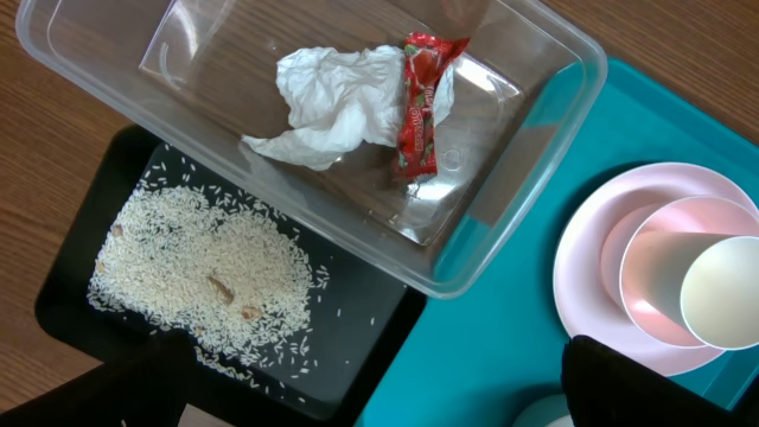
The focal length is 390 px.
Question: What's the remaining forward stroke to the black tray at <364, 292> (centimetres)? Format: JSON
Answer: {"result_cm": 20.6}

Question: what is distance of the red wrapper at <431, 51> to the camera
Report lengths in centimetres. Format: JSON
Answer: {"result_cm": 29.9}

Question: Euclidean distance, fingertips → the white napkin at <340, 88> (centimetres)? Format: JSON
Answer: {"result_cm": 22.6}

Question: Which one, up or down in the camera frame, makes the tool point straight at the red wrapper? Format: JSON
Answer: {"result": "up"}

Question: If I want the fingers aimed exactly at the teal tray at <476, 367>, how do I shift them without going forward (centimetres)? Format: JSON Count left and down as positive.
Answer: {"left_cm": -8.7, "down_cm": 20.9}

Question: Tell me whether the black tray at <364, 292> is left or right of the end effector. Format: JSON
Answer: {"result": "left"}

Question: Find the distance between the teal tray at <476, 367> and the camera. Report lengths in centimetres. Format: JSON
Answer: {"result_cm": 35.3}

